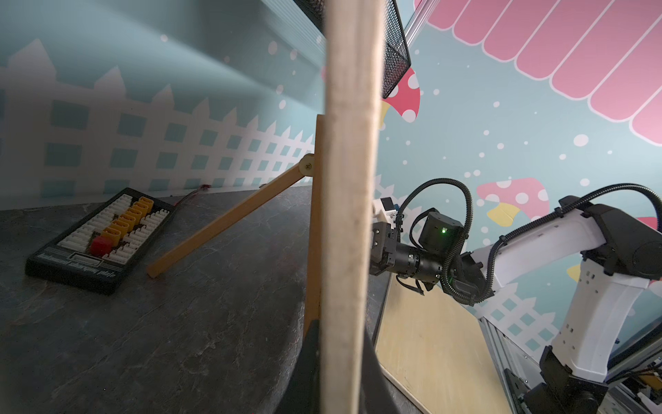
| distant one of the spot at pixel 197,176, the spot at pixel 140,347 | the spot at pixel 197,176 |
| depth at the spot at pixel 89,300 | 22 cm |
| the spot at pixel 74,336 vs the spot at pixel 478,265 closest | the spot at pixel 74,336 |
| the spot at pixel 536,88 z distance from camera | 63 cm |
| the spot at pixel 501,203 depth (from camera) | 70 cm |
